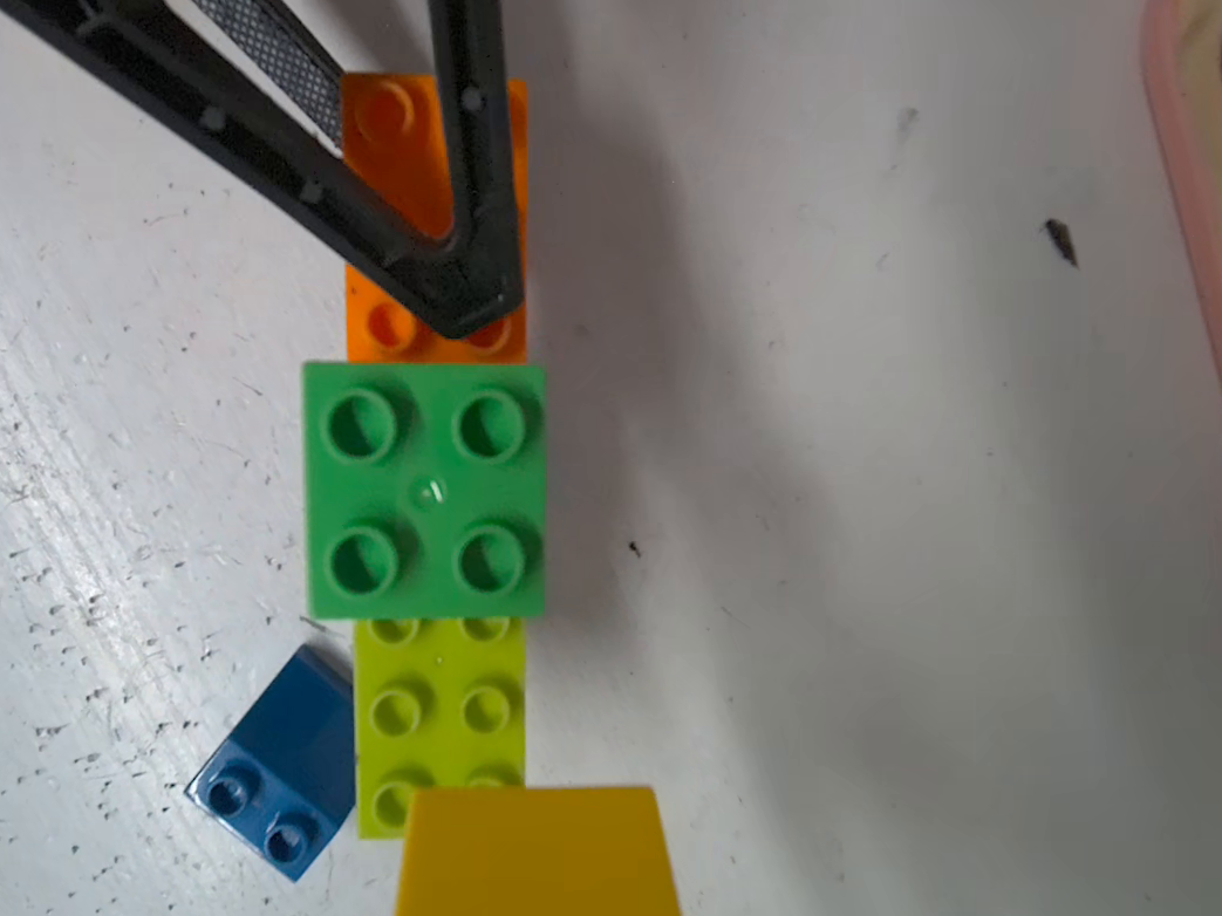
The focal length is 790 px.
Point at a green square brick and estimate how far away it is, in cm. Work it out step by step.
Location: (428, 441)
Edges: (306, 491), (545, 491)
Span in pixels = 545 - 306 = 239 px
Physical span ≈ 3.6 cm
Distance from the camera = focal length × physical span / span in pixels = 790 × 3.6 / 239 = 11.9 cm
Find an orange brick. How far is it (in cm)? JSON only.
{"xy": [389, 138], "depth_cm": 13.3}
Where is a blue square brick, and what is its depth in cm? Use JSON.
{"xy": [272, 783], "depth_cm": 17.4}
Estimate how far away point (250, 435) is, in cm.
19.5
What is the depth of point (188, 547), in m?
0.197
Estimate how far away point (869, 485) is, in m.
0.208
